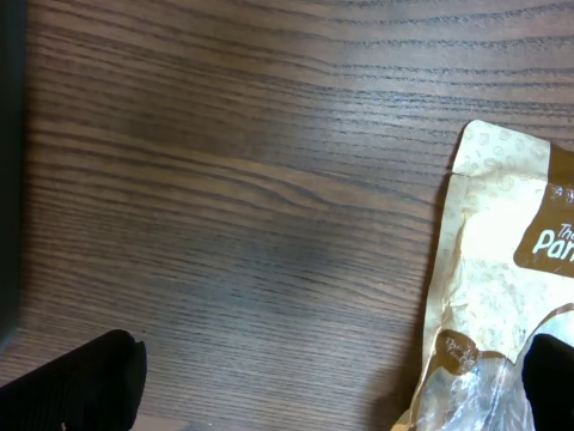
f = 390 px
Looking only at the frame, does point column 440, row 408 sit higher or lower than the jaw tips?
lower
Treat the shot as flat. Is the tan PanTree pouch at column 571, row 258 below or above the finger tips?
above
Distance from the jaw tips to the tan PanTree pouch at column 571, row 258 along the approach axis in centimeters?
9.6 cm
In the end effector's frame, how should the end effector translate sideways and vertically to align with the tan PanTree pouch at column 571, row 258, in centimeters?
12.6 cm to the right, 3.3 cm down
